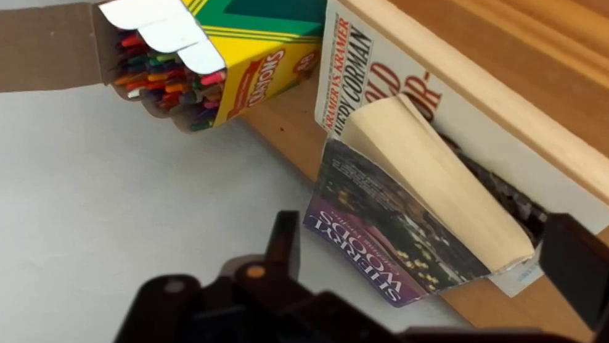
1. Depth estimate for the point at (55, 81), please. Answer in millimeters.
Approximately 271 millimeters
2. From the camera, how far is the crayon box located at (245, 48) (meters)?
Approximately 0.249 meters
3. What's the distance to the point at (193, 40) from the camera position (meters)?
Approximately 0.241 meters
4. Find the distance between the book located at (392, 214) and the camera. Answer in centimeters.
Approximately 25.1 centimeters
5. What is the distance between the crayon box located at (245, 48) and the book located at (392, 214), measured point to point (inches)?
Approximately 4.8 inches
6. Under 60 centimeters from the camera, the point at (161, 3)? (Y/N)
Y
